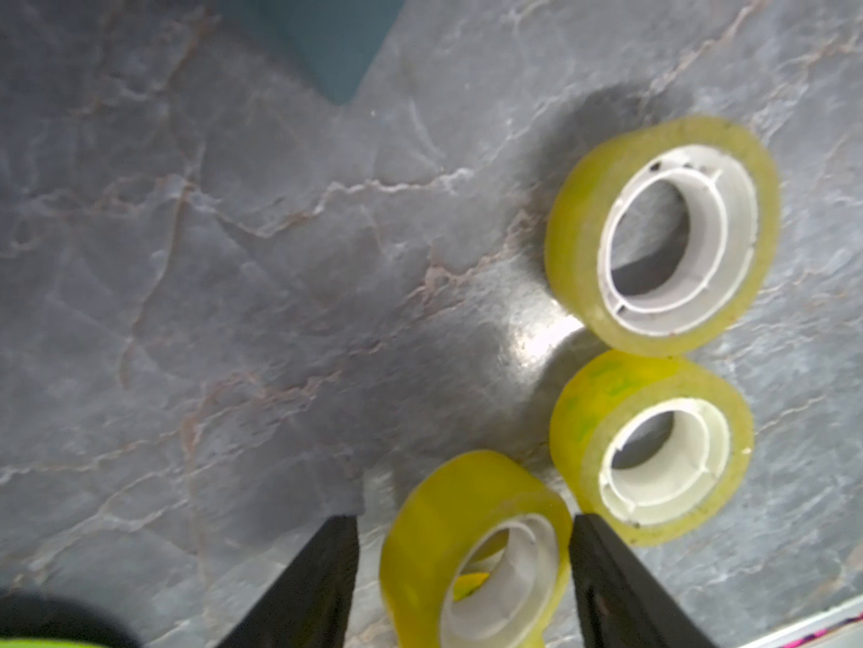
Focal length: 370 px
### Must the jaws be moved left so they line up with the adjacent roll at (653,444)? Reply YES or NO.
NO

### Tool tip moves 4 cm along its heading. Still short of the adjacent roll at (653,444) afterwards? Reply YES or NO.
NO

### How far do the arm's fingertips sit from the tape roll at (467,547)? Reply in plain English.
The gap between the jaw tips and the tape roll at (467,547) is about 1.6 cm.

